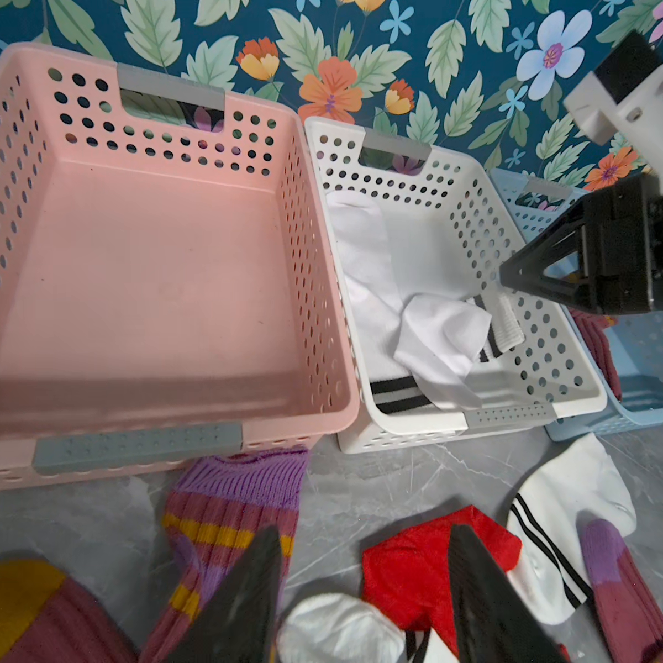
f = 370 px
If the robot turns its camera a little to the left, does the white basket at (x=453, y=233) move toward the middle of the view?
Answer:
no
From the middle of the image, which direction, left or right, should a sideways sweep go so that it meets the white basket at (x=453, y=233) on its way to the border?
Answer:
right
